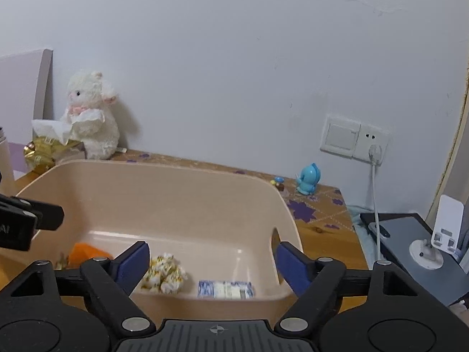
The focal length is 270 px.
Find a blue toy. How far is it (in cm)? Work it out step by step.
Location: (308, 177)
Edges: (301, 193), (314, 163)
Span in pixels = √((314 - 301)² + (193 - 163)²) = 33 px
True span ≈ 7.3 cm
Distance from the camera = focal length · true span / span in pixels = 270 · 7.3 / 33 = 59.7 cm
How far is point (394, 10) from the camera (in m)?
0.417
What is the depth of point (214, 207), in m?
0.361
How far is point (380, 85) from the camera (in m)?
0.508
